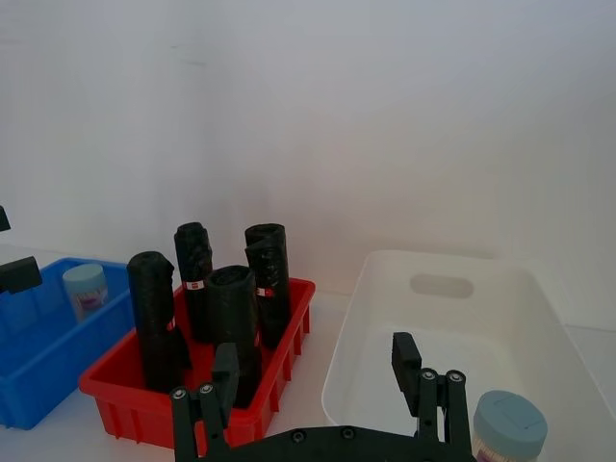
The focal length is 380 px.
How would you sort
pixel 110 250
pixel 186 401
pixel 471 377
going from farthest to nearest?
pixel 110 250 > pixel 471 377 > pixel 186 401

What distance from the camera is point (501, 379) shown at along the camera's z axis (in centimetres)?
42.2

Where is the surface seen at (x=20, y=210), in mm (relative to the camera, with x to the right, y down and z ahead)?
(-570, -42, 749)

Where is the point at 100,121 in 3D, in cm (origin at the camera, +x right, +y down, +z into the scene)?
(-34.0, -18.1, 62.1)

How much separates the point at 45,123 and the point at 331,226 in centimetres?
52.8

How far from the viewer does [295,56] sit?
0.500 metres

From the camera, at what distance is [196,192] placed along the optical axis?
2.042 ft

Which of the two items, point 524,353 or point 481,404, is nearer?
point 481,404

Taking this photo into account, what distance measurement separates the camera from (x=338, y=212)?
56.7 cm

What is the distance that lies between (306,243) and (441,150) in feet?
0.795

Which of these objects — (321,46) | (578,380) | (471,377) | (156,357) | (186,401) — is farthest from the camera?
(321,46)

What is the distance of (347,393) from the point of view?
1.297 feet

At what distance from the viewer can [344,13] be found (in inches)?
18.33

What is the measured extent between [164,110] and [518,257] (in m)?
0.561

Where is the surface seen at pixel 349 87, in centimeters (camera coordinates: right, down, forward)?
(5.7, -19.0, 49.6)

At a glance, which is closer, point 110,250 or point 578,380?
point 578,380

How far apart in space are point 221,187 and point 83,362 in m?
0.307

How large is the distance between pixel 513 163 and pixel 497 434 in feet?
1.082

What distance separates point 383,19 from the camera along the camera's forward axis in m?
0.455

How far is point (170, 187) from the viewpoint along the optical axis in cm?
63.3

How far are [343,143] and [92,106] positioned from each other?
41.8 centimetres

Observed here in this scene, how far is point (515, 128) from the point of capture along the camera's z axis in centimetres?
45.8

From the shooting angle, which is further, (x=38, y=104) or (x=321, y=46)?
(x=38, y=104)
